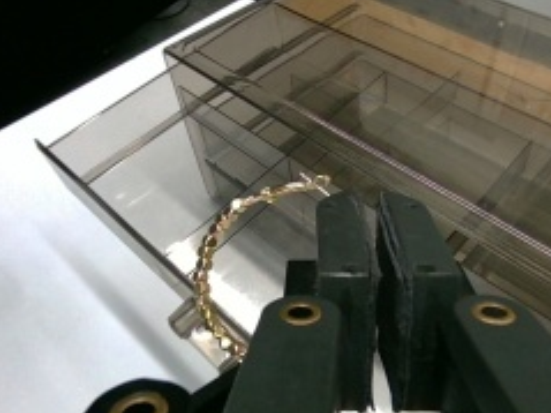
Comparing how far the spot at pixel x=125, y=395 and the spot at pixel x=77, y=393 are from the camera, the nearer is the spot at pixel x=125, y=395.
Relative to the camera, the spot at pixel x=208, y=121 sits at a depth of 24.2 cm.
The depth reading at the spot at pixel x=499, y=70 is 24.2 cm.
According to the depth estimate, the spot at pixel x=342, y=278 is 7.7 cm from the camera.
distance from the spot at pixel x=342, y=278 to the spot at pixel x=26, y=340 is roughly 23.6 cm
